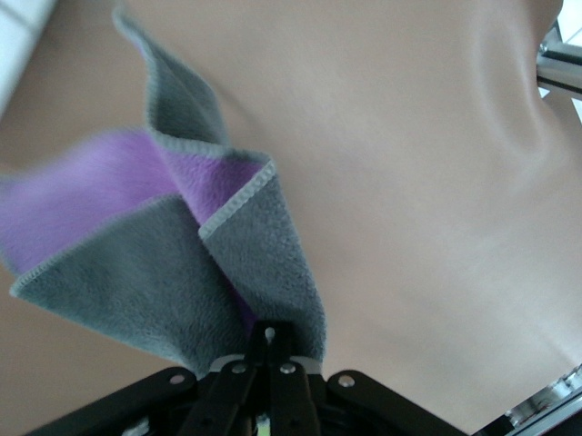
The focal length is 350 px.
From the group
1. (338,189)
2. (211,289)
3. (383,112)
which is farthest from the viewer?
(338,189)

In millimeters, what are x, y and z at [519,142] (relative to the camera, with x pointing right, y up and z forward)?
(325, 115, 502)

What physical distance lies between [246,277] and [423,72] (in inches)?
13.48

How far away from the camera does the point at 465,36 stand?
38.6 cm

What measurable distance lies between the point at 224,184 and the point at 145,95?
0.202 m

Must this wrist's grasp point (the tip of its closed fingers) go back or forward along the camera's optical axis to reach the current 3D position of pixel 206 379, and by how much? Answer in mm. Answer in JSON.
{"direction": "back", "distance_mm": 44}

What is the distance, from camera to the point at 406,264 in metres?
0.580

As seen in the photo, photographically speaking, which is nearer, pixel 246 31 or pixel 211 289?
pixel 211 289

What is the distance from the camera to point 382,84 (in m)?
0.388

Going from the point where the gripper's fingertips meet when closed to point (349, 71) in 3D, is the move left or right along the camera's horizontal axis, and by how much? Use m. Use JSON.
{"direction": "right", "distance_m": 0.069}

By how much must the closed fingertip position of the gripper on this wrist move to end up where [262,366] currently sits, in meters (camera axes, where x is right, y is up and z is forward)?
(-0.001, 0.009, -0.036)

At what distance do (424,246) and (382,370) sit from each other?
0.342 metres

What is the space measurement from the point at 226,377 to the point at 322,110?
325 mm

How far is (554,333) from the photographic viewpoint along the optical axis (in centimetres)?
95.3

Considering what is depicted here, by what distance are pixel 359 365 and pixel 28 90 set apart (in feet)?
2.247

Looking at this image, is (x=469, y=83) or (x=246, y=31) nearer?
(x=246, y=31)

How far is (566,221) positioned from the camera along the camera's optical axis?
2.165ft

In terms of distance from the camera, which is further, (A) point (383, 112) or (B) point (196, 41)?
(A) point (383, 112)

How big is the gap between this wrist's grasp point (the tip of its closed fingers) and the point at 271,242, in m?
0.053

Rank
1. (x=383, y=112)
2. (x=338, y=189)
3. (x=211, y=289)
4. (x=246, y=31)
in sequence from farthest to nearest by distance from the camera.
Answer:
(x=338, y=189) → (x=383, y=112) → (x=246, y=31) → (x=211, y=289)

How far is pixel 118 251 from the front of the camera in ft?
0.632

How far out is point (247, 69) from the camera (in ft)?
1.106

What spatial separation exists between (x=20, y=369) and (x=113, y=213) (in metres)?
0.354

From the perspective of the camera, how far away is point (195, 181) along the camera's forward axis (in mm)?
181

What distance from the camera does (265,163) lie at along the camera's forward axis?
17.5cm

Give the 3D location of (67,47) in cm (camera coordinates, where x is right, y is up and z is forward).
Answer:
(-18.4, 14.2, 28.5)

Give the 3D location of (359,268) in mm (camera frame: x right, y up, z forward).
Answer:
(102, -72, 548)
